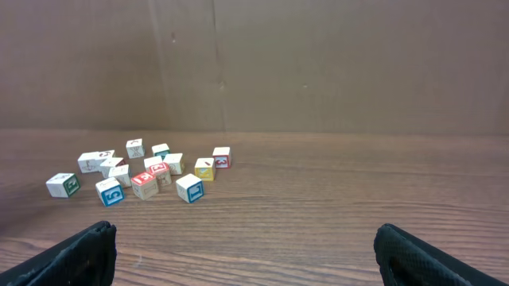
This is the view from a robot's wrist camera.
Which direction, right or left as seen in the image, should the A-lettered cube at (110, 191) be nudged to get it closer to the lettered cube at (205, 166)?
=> right
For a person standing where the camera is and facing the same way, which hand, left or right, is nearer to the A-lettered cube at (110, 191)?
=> left
